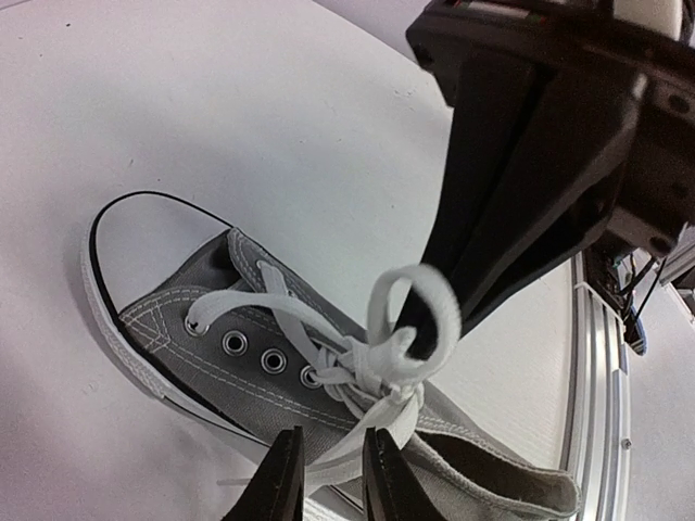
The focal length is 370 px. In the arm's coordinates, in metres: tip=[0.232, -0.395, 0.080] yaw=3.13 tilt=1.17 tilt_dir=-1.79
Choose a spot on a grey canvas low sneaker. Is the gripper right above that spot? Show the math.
Grey canvas low sneaker: at (225, 335)
Spot straight below the gripper: (266, 464)
Gap right in the image ≈ -0.031 m
Gap up in the image ≈ 0.042 m
Image right, in the arm's axes = (cos(yaw), sin(yaw)) = (cos(3.13), sin(3.13)) = (-1.000, 0.012)
Image up, in the arm's axes = (-sin(yaw), cos(yaw)) = (-0.012, -1.000)
Move = gap right × image right + gap up × image up = -0.031 × (-1.000, 0.012) + 0.042 × (-0.012, -1.000) = (0.030, -0.042) m
New position = tip + move = (0.232, -0.395) + (0.030, -0.042) = (0.262, -0.437) m
Distance to move = √(0.030² + (-0.042)²) = 0.052 m
Lined up (within 0.02 m)? 0.052 ≥ 0.02, so no
